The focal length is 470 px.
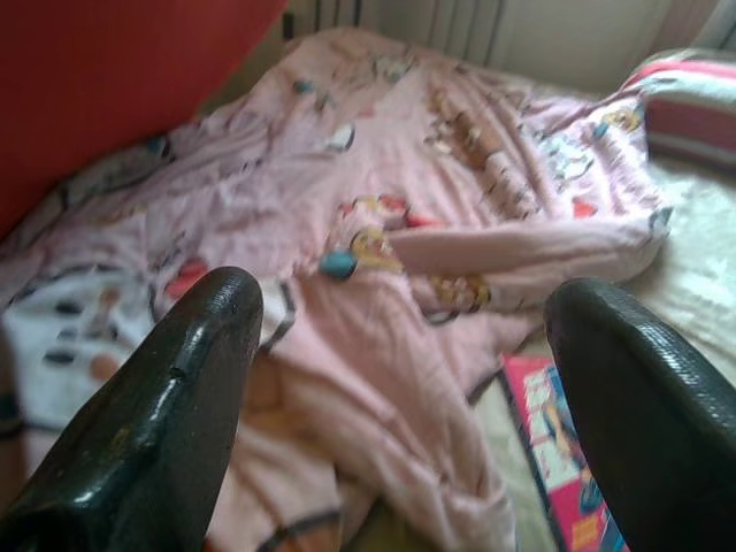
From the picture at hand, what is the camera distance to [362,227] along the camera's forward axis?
0.549 m

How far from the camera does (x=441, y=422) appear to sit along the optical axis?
40.6cm

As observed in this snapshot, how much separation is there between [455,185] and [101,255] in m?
0.572

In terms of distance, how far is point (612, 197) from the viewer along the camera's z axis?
2.865 feet

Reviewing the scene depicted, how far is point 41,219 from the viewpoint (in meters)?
0.627

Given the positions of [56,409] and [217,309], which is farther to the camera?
[56,409]

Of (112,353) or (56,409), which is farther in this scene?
(112,353)

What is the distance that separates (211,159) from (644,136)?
0.920m

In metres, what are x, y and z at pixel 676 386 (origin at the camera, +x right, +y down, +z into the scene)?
(0.043, 0.015, 0.063)

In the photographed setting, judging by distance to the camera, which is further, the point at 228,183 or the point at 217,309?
the point at 228,183

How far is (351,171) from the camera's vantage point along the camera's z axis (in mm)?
798

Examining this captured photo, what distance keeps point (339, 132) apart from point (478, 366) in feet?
1.718

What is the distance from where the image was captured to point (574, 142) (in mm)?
1065

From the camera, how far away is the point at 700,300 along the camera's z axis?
705 mm

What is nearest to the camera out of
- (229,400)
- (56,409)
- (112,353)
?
(229,400)

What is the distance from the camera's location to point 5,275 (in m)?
0.529

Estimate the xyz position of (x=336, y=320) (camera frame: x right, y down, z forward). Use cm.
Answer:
(-3.3, 4.4, 47.3)

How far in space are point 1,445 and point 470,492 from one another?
1.295ft

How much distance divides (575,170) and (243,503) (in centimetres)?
89.7

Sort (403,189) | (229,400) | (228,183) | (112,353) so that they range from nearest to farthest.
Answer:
(229,400) → (112,353) → (228,183) → (403,189)

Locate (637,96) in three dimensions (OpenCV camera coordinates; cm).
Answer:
(62.1, -42.0, 105.2)

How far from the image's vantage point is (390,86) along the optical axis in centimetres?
112.1

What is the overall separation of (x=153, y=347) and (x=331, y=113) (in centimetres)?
94.2
